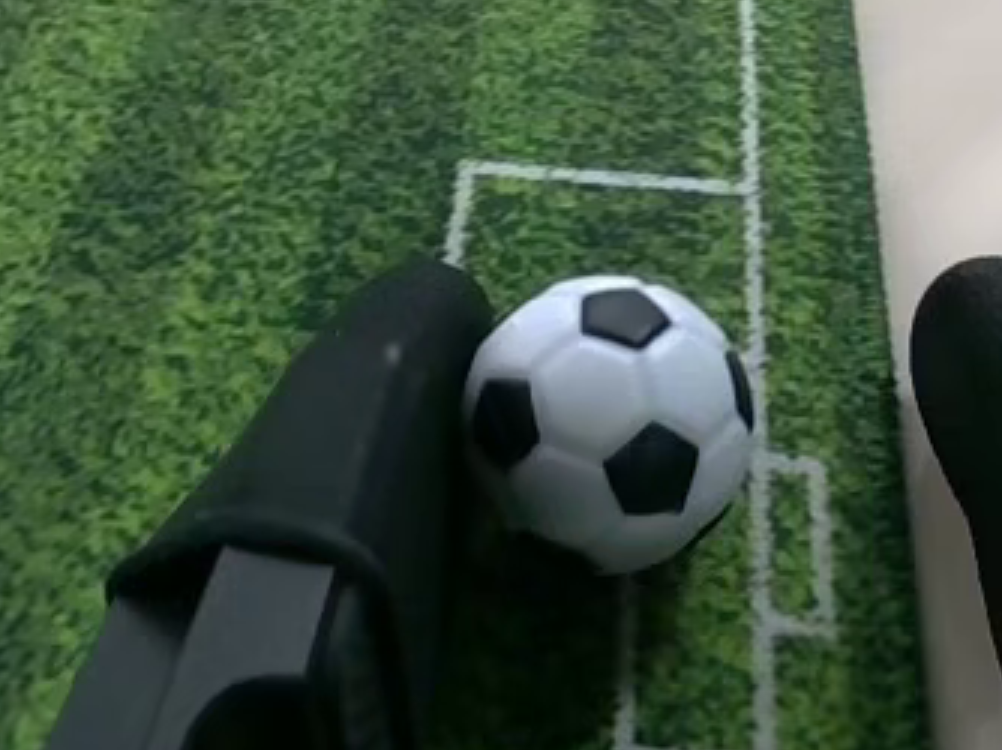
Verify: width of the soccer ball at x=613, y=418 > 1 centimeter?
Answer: yes
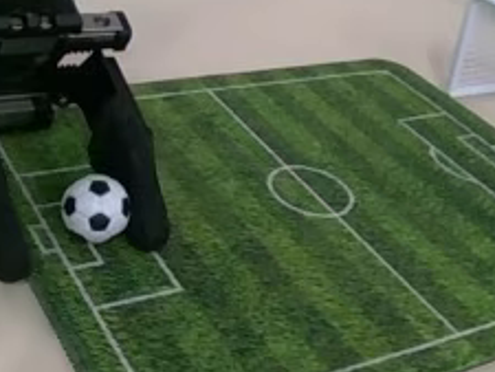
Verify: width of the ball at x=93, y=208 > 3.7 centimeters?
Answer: no
